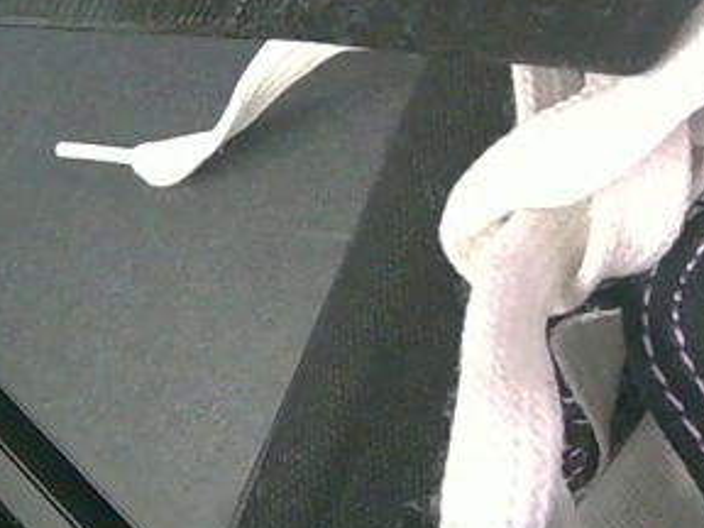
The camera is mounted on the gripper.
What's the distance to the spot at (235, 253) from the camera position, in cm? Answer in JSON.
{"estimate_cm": 17.5}
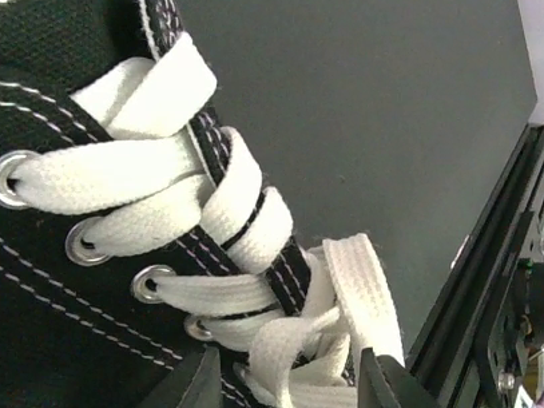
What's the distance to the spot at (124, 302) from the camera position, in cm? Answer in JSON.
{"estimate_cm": 10.0}
